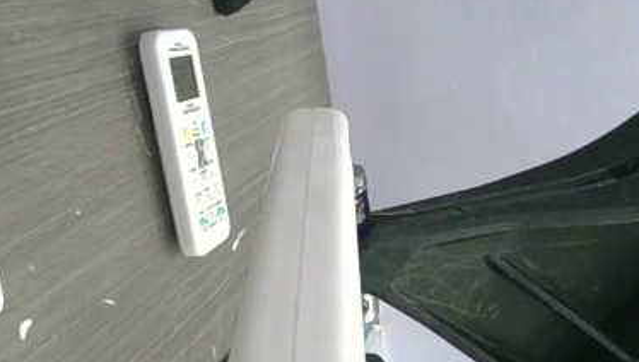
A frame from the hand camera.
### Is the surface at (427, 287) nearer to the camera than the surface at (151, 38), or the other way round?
The surface at (427, 287) sits closer.

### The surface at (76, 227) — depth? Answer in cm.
Its depth is about 36 centimetres.

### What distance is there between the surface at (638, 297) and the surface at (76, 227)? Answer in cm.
approx 27 centimetres

